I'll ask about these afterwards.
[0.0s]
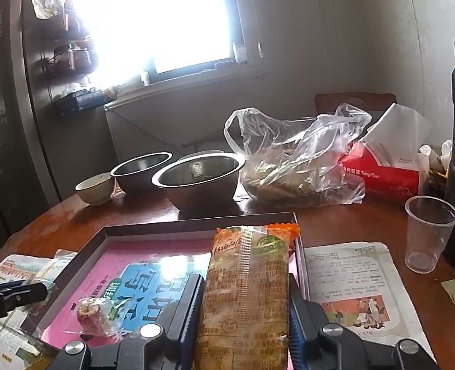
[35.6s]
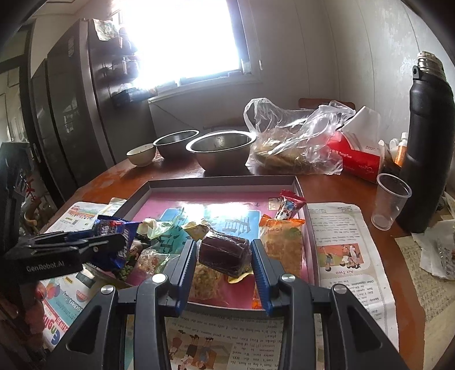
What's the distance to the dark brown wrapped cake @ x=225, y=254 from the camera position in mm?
100 millimetres.
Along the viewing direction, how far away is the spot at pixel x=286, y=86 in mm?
1111 millimetres.
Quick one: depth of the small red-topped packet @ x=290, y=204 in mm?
215 millimetres.
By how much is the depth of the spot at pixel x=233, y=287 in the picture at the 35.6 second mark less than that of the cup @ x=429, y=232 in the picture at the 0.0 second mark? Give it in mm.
42 millimetres.
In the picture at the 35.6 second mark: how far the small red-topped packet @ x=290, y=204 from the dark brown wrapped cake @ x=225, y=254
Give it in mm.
142 millimetres.
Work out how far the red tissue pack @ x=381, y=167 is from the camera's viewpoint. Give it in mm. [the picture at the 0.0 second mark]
372 millimetres.
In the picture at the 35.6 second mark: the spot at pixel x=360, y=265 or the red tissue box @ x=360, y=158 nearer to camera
The spot at pixel x=360, y=265.
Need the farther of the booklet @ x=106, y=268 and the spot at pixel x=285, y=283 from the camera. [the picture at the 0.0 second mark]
The booklet @ x=106, y=268.
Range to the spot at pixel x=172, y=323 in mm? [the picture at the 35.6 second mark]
137 millimetres.
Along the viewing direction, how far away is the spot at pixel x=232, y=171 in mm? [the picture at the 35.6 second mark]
415 millimetres.
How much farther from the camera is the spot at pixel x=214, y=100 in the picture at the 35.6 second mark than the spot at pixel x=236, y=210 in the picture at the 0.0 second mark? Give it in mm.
795 millimetres.
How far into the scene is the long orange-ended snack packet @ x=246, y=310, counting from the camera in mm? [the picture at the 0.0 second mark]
90 millimetres.
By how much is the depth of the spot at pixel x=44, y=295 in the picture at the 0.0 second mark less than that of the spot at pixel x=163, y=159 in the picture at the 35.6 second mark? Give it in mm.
405 millimetres.
